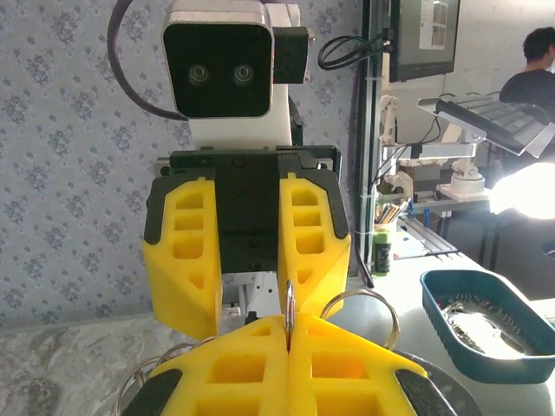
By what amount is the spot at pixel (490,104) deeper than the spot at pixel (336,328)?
547 millimetres, approximately.
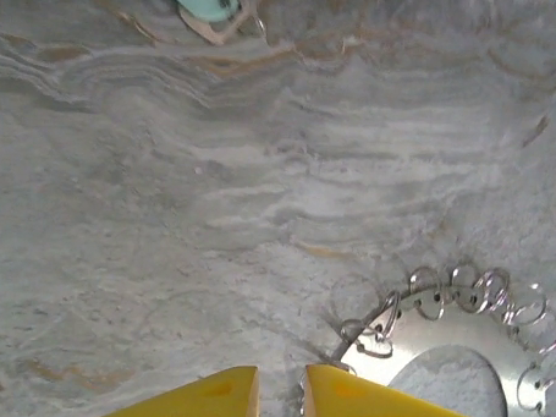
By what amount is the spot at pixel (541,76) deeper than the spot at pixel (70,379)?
91 millimetres, approximately.
